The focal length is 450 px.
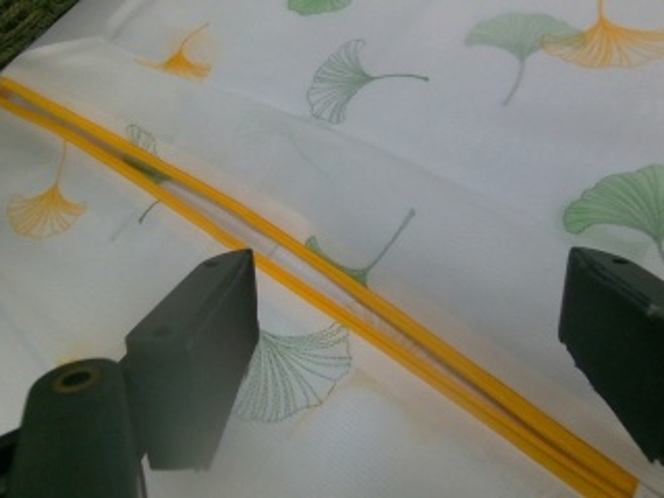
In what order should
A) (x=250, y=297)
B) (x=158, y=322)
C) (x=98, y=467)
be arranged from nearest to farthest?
1. (x=98, y=467)
2. (x=158, y=322)
3. (x=250, y=297)

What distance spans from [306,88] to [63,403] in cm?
20.5

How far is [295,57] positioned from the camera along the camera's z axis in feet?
0.818

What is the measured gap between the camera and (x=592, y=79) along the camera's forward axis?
186mm

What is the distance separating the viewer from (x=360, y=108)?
21.9cm

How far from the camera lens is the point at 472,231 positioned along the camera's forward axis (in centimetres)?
17.1

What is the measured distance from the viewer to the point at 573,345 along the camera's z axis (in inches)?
3.53

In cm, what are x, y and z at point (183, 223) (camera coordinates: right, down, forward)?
(-6.9, -1.2, 21.8)

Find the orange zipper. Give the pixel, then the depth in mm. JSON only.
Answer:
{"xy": [378, 312], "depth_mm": 167}

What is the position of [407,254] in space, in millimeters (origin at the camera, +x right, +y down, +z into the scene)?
(30, 2, 175)

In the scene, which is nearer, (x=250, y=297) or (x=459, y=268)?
(x=250, y=297)

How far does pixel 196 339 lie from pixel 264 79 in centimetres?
20.7

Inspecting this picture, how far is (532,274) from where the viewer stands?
157 mm

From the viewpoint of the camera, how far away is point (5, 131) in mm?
295

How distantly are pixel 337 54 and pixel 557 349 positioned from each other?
182mm

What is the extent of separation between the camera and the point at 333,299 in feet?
0.576

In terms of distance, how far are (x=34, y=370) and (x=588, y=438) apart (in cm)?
22.2
